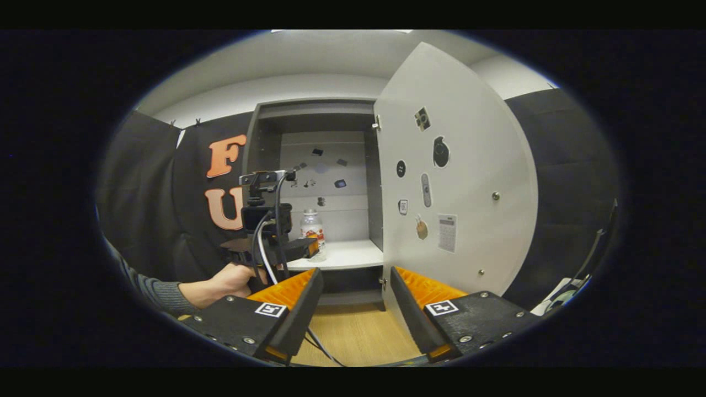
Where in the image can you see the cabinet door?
(458, 182)

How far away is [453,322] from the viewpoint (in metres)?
0.036
